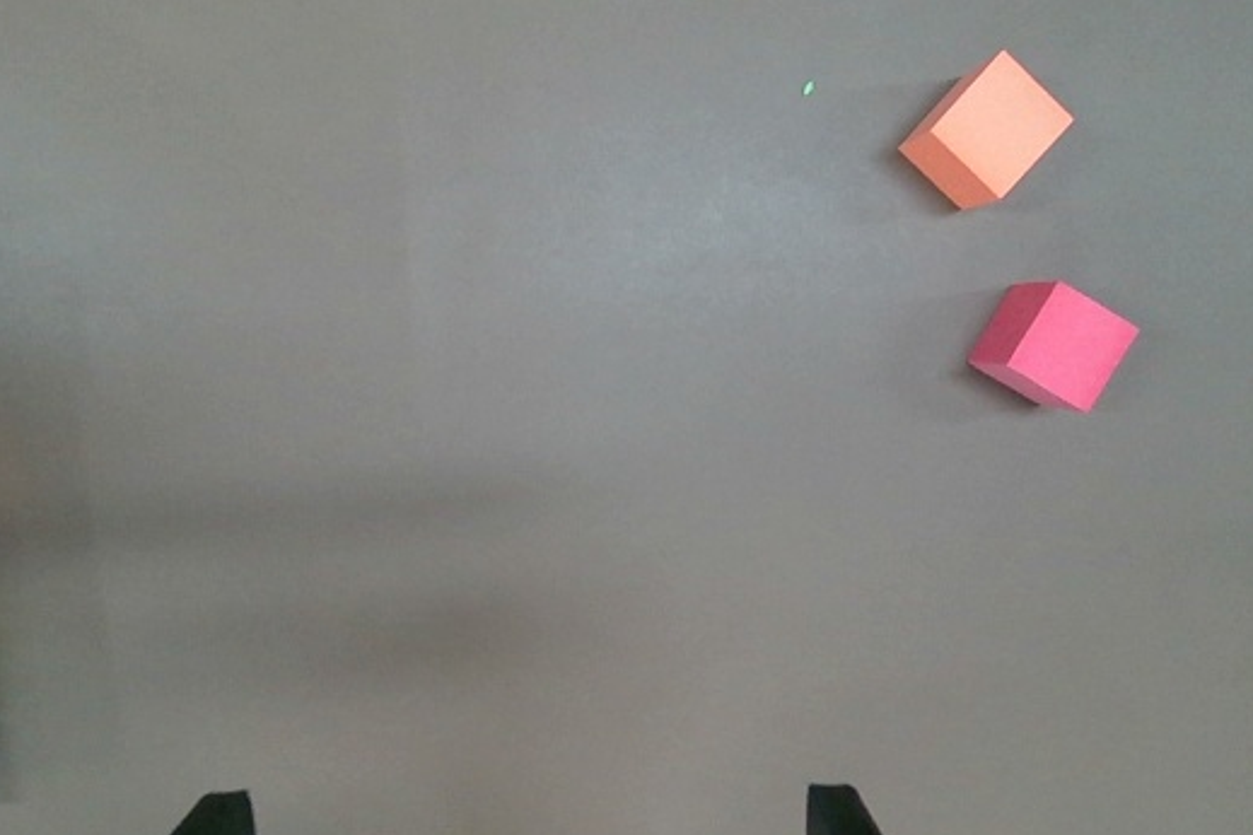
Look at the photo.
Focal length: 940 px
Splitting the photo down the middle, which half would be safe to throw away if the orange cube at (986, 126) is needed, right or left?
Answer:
left
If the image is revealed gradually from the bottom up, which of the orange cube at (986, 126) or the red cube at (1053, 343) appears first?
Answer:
the red cube
